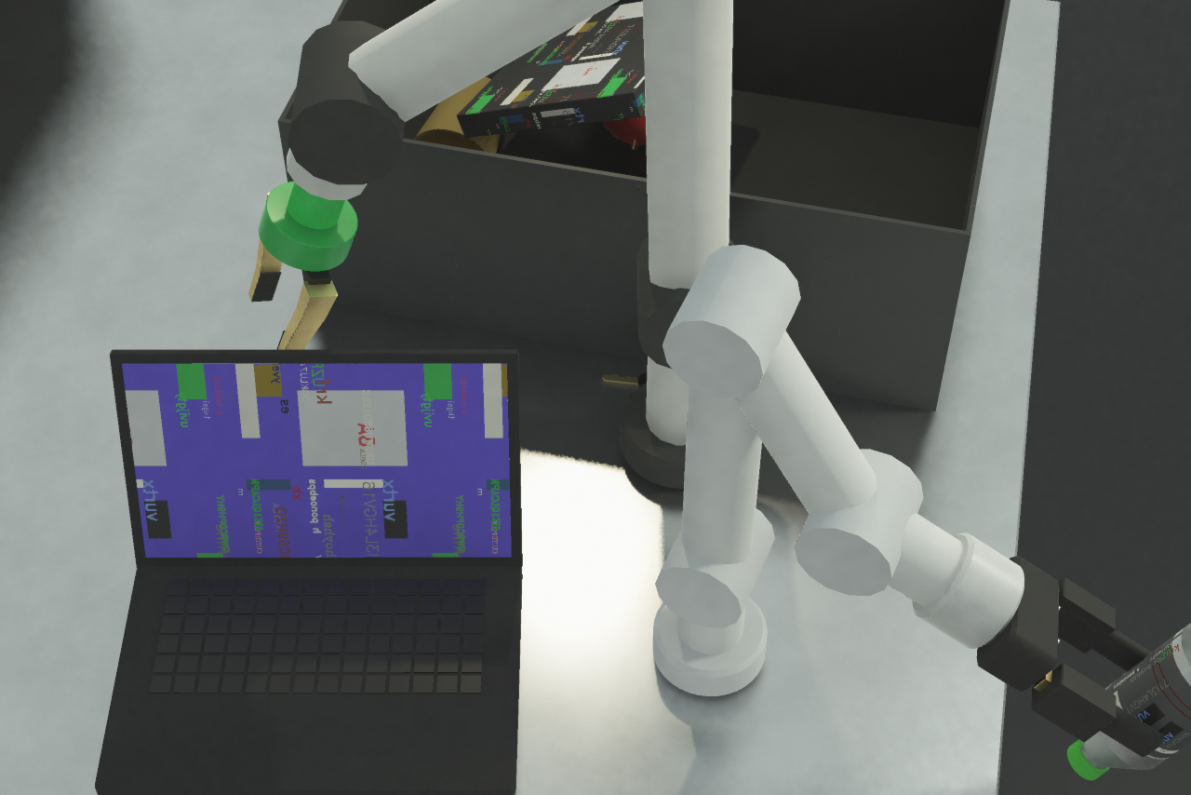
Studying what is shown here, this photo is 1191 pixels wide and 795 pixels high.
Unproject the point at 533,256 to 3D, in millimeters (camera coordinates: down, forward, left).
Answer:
(-126, 1725, 55)

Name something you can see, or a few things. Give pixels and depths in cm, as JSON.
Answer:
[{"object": "bottle", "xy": [1150, 703], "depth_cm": 136.5}]

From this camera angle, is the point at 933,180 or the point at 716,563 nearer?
the point at 716,563

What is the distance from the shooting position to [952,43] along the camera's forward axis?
193.0 cm

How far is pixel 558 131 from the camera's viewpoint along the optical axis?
1.997 metres

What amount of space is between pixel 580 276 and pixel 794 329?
196mm

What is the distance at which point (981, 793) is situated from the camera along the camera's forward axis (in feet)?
4.889

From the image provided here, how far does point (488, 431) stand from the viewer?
1.560m

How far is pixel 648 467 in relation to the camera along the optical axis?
167.8 cm

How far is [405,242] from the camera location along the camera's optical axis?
1752mm

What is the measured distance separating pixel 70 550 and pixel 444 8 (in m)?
0.599

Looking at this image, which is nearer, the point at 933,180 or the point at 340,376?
the point at 340,376

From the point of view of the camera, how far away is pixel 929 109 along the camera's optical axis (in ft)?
6.554

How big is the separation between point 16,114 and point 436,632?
0.814 m

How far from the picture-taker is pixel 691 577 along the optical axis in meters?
1.446

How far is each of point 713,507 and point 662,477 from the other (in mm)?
285

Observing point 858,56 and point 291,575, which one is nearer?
point 291,575

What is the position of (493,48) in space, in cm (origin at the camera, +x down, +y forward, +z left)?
(-24.4, 135.6, 7.1)
